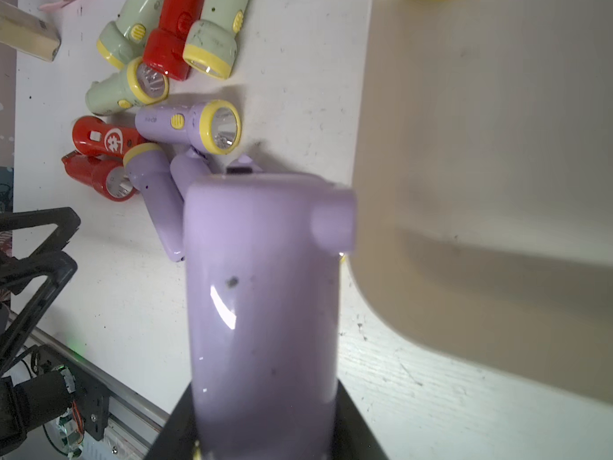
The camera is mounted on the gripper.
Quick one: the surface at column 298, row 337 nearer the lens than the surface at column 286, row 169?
Yes.
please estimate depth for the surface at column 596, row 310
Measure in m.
Roughly 0.193 m.
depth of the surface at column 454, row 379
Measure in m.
Roughly 0.224 m.
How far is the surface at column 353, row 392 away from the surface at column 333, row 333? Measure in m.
Roughly 0.215 m.
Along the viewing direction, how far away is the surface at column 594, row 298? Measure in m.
Roughly 0.193 m.
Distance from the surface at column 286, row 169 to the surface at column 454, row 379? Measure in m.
Roughly 0.193 m.
